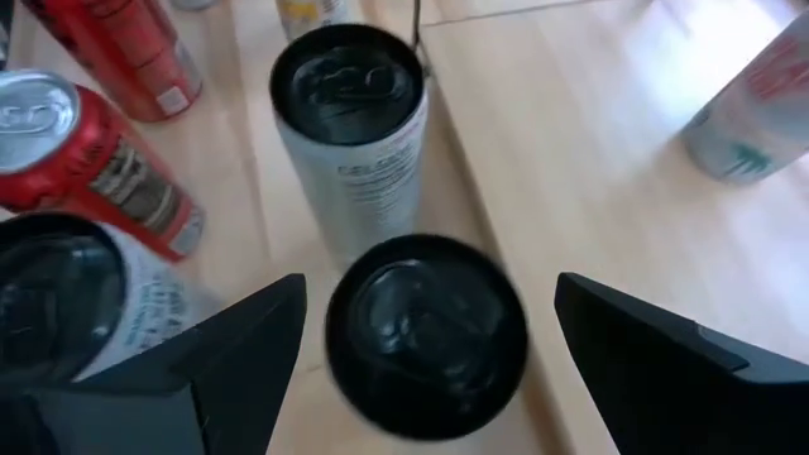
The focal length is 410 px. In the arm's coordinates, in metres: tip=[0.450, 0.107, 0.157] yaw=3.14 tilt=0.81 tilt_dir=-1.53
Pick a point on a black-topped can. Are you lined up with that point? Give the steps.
Black-topped can: at (427, 331)
Spot straight below the gripper: (441, 297)
Gap right in the picture ~ -0.004 m
Gap up in the picture ~ -0.009 m
Picture right, in the arm's axes = (cos(yaw), sin(yaw)) = (cos(3.14), sin(3.14)) = (-1.000, 0.002)
Picture up, in the arm's axes = (-sin(yaw), cos(yaw)) = (-0.002, -1.000)
Move = gap right * picture right + gap up * picture up = -0.004 * (-1.000, 0.002) + (-0.009) * (-0.002, -1.000) = (0.004, 0.009) m
Target = tip + move = (0.450, 0.107) + (0.004, 0.009) = (0.454, 0.116) m
Length of the move = sqrt(0.004**2 + 0.009**2) = 0.010 m
Lined up (within 0.02 m)? 0.010 < 0.02, so yes
